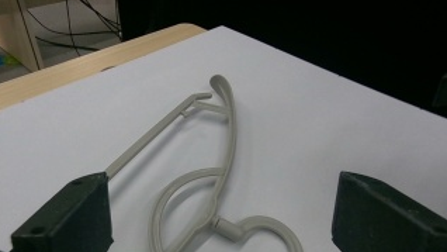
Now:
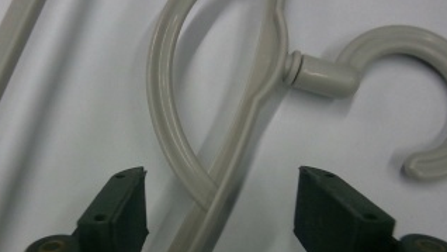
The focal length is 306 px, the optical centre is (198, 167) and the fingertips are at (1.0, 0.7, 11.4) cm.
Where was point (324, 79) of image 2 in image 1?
[228, 229]
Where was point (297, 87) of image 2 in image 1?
[217, 231]
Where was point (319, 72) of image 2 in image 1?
[227, 226]
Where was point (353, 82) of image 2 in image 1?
[241, 234]
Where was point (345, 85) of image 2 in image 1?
[238, 234]
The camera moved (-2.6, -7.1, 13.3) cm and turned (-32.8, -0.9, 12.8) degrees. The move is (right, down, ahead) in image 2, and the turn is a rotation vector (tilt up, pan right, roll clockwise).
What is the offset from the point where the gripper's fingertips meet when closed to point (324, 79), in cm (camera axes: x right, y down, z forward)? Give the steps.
Same point in image 1: (228, 229)
Lens distortion: small
Corrected for the turn = (228, 229) rotated by (32.8, 0.9, -12.8) degrees = (228, 39)
Parallax in x = 228 - 324 = -96 px
Pixels from centre = 228 - 198 = 30 px
Depth = (focal length * move right - pixels from centre * move ahead) / parallax = (306 * (-2.6) - 30 * 13.3) / (-96) = (-795.6 - 399) / (-96) = -1194.6 / (-96) = 12.4 cm
Right of the camera = (x - centre x) * depth / focal length = (324 - 198) * 12.4 / 306 = 5.1 cm
Down from the camera = (y - centre y) * depth / focal length = (79 - 167) * 12.4 / 306 = -3.6 cm
From the fingertips = (right, down, depth) - fingertips = (5.1, -3.6, 12.4) - (1.0, 0.7, 11.4) = (4.1, -4.3, 1.0) cm
Between the fingers? no
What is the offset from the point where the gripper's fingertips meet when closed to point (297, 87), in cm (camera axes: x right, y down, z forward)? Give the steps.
Same point in image 1: (217, 231)
Lens distortion: small
Corrected for the turn = (217, 231) rotated by (32.8, 0.9, -12.8) degrees = (217, 44)
Parallax in x = 217 - 297 = -80 px
Pixels from centre = 217 - 198 = 19 px
Depth = (focal length * move right - pixels from centre * move ahead) / parallax = (306 * (-2.6) - 19 * 13.3) / (-80) = (-795.6 - 252.7) / (-80) = -1048.3 / (-80) = 13.1 cm
Right of the camera = (x - centre x) * depth / focal length = (297 - 198) * 13.1 / 306 = 4.2 cm
Down from the camera = (y - centre y) * depth / focal length = (87 - 167) * 13.1 / 306 = -3.4 cm
From the fingertips = (right, down, depth) - fingertips = (4.2, -3.4, 13.1) - (1.0, 0.7, 11.4) = (3.2, -4.1, 1.7) cm
Between the fingers? no
